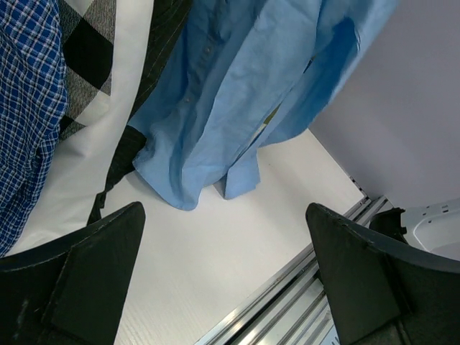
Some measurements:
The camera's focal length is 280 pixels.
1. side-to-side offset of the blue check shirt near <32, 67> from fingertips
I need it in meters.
Roughly 0.111m left for the blue check shirt near <32, 67>.
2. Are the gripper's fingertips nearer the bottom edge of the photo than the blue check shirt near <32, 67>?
Yes.
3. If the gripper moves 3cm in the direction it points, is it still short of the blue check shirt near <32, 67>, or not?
yes
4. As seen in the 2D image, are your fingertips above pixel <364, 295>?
Yes.
